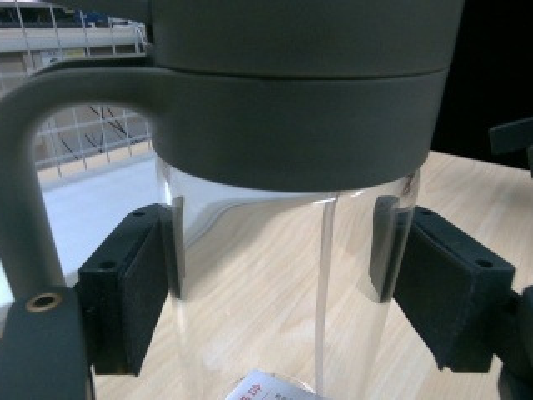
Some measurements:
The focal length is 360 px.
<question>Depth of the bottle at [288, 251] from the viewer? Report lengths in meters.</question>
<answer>0.066 m</answer>
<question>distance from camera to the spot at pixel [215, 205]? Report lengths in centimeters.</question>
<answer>6.4 cm</answer>
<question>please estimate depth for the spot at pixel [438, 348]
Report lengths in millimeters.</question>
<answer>81 mm</answer>
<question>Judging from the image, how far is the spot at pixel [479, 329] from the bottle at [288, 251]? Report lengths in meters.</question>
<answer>0.043 m</answer>
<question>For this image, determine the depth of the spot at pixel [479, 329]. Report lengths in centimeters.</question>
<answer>7.5 cm</answer>
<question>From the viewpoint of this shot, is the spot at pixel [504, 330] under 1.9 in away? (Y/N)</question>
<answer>N</answer>
